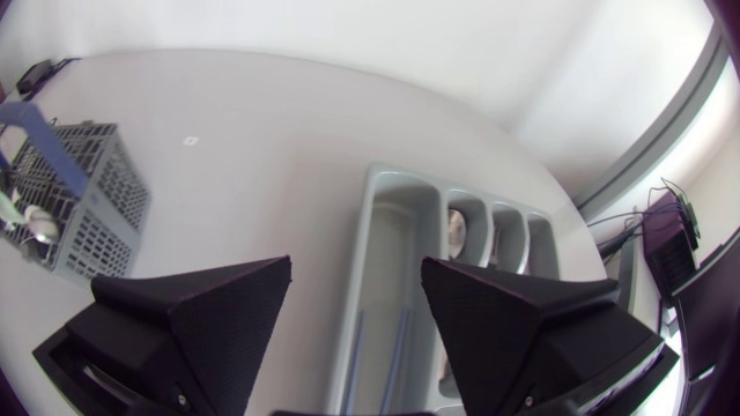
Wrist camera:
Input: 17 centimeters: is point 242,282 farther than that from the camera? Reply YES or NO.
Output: NO
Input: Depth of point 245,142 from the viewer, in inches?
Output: 13.0 inches
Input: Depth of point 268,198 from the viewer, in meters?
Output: 0.295 meters
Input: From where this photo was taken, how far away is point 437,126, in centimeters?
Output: 45.1 centimeters
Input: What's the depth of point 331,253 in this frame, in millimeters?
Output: 277 millimeters
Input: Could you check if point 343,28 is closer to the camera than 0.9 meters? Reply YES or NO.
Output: YES
